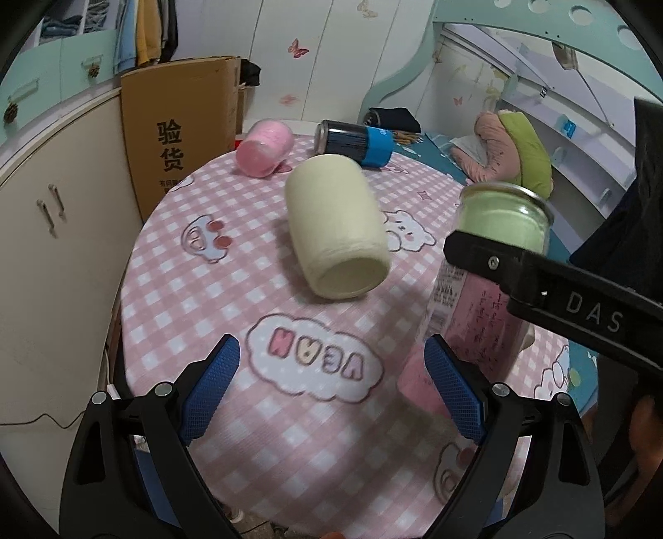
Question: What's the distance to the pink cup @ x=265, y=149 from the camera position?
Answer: The camera is 10.8 inches from the pink cup @ x=265, y=149.

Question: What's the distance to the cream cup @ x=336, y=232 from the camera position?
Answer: The camera is 6.4 inches from the cream cup @ x=336, y=232.

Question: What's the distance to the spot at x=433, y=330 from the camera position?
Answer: The camera is 4.8 inches from the spot at x=433, y=330.

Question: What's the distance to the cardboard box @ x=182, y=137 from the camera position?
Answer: The camera is 29.5 inches from the cardboard box @ x=182, y=137.

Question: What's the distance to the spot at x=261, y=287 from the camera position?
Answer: The camera is 7.8 inches from the spot at x=261, y=287.

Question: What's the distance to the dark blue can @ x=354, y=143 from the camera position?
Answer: The camera is 13.4 inches from the dark blue can @ x=354, y=143.

